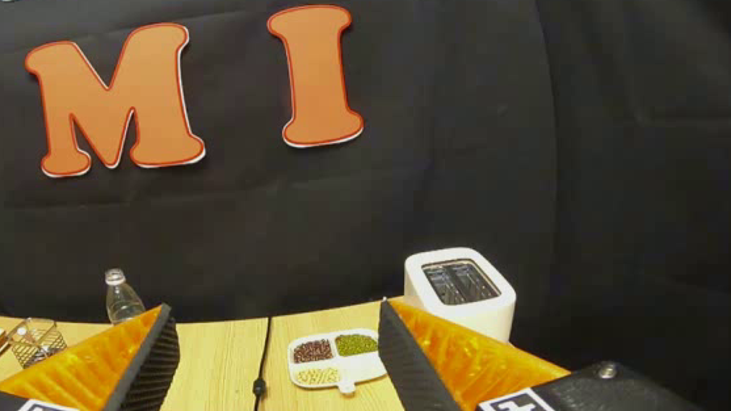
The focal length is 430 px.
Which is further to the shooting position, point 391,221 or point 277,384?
point 391,221

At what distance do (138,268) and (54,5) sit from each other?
2.232 ft

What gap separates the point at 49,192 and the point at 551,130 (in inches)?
45.32

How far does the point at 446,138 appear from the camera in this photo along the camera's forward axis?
0.878m

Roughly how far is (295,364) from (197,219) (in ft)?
1.275

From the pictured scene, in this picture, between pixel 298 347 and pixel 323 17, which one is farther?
pixel 323 17

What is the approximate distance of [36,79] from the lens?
2.106 feet

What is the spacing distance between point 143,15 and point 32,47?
0.273 metres

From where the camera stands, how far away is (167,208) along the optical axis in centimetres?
78.2

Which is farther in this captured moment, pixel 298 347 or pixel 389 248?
pixel 389 248

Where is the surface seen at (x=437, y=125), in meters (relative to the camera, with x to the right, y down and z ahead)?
(0.156, -0.184, 0.868)

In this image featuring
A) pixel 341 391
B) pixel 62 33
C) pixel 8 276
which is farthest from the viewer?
pixel 8 276

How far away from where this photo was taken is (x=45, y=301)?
2.524ft

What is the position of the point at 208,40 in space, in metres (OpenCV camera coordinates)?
(-0.300, -0.361, 0.717)

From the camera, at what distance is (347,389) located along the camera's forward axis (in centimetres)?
54.7

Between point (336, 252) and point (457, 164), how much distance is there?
12.98 inches

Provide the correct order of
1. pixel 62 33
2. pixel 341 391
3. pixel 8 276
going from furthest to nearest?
1. pixel 8 276
2. pixel 62 33
3. pixel 341 391

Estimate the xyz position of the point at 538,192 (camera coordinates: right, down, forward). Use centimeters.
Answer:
(42.0, -1.7, 96.3)

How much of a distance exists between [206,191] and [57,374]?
75.1 cm

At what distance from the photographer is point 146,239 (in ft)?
2.586

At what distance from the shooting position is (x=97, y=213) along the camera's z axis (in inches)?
29.57

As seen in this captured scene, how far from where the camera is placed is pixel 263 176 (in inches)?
31.90

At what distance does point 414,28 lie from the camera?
0.810 metres
